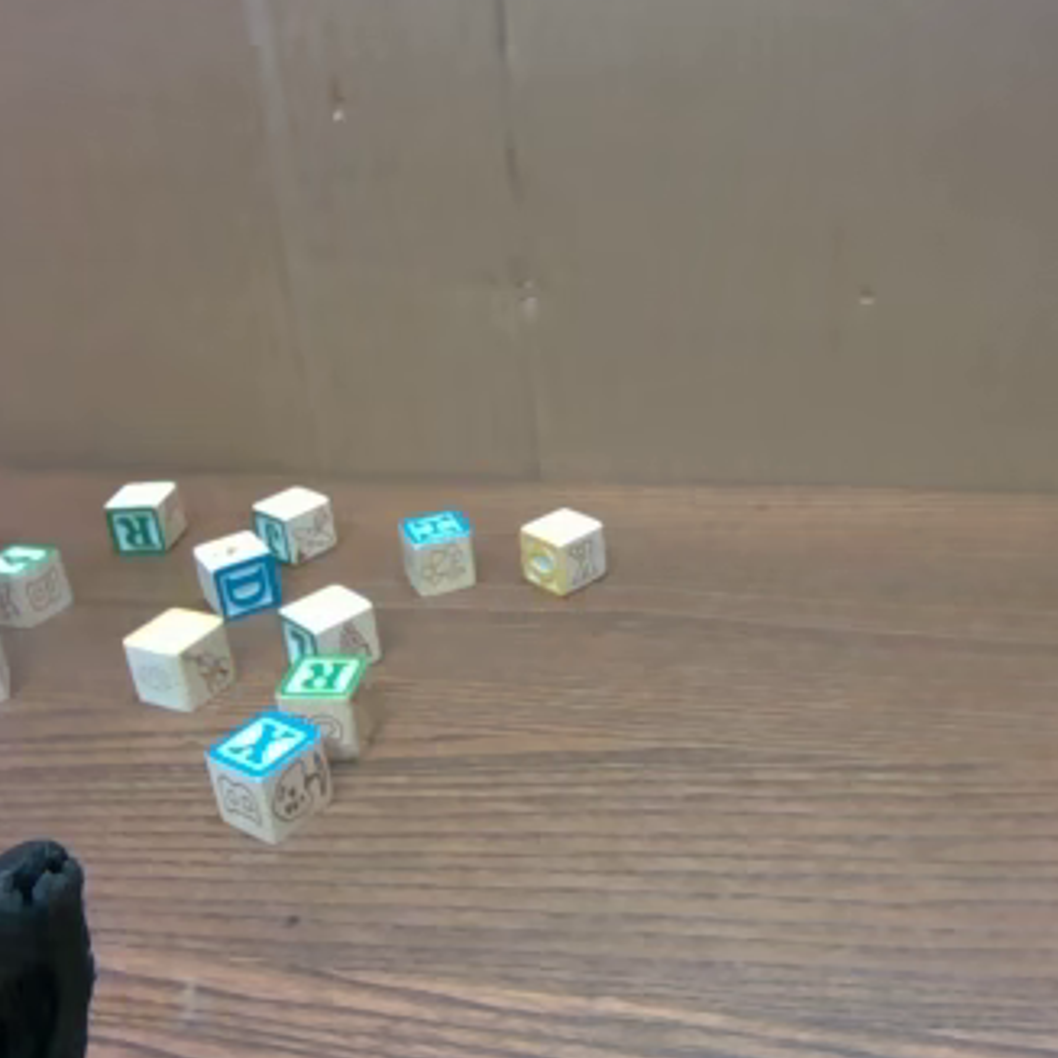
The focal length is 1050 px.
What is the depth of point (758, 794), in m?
0.384
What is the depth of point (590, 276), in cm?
59.7
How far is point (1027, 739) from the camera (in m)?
0.408
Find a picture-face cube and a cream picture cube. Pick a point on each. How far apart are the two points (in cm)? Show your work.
Picture-face cube: pixel (179, 655), depth ≈ 43.3 cm
Cream picture cube: pixel (561, 538), depth ≈ 51.4 cm
Gap in the image plane ≈ 16.0 cm
Depth gap = 51.4 - 43.3 = 8.1 cm
Straight-line distance = √(gap in the image plane² + depth gap²) = √(16.0² + 8.1²) = 17.9 cm
